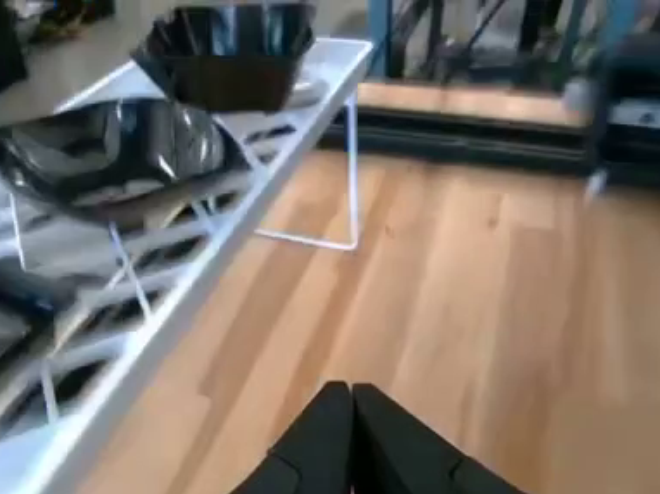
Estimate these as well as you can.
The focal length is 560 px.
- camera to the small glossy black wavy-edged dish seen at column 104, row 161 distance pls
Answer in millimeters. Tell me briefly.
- Around 180 mm.
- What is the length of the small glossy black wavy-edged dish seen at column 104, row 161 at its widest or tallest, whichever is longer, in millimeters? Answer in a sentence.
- I'd say 70 mm.
